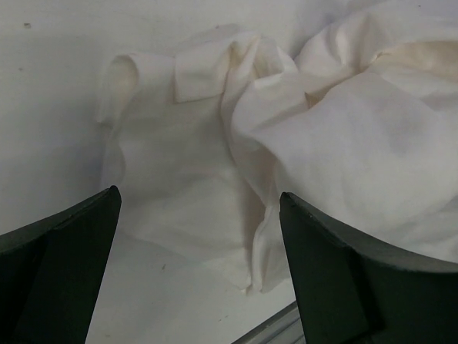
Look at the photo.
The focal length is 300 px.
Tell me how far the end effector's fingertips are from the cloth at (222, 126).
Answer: Approximately 9.9 cm.
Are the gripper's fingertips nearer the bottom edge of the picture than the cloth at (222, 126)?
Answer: Yes.
